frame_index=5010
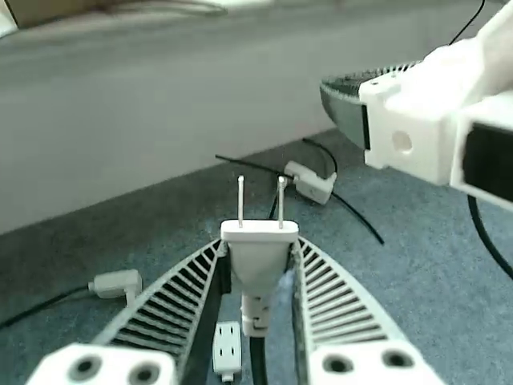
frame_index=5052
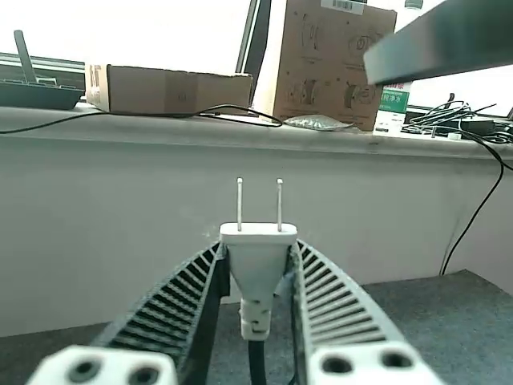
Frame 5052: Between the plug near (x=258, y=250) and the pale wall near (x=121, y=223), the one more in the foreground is the plug.
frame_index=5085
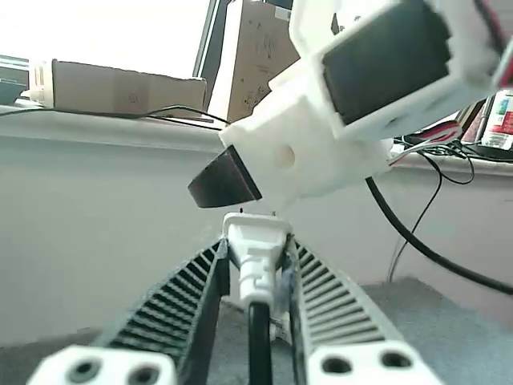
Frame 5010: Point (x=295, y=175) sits 547 millimetres from the camera.
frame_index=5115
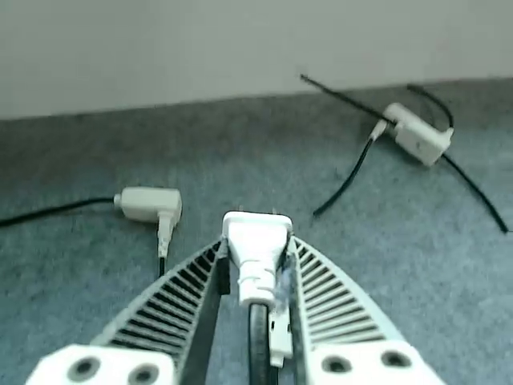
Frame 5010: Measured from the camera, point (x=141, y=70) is 421 millimetres away.
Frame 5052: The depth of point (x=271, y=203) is 518 millimetres.
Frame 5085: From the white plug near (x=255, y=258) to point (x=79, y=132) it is 323 millimetres.
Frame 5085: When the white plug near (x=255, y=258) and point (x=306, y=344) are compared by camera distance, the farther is the white plug near (x=255, y=258).
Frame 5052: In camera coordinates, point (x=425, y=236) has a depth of 672 millimetres.
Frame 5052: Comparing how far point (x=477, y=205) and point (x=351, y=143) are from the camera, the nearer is point (x=351, y=143).
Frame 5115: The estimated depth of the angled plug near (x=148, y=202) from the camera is 313 millimetres.
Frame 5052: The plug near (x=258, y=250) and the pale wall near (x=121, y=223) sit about 347 millimetres from each other.
